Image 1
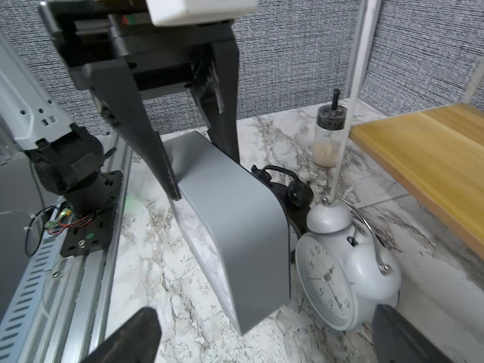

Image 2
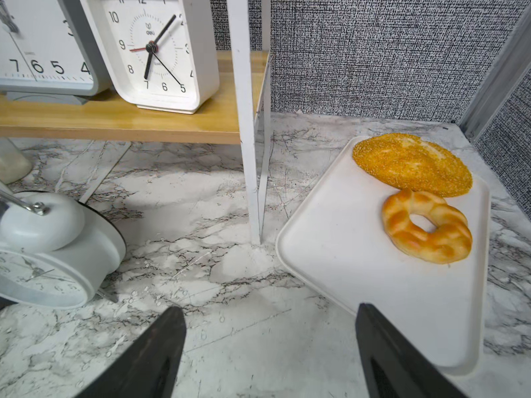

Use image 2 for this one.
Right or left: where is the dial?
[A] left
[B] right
[A] left
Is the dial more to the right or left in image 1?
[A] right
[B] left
[A] right
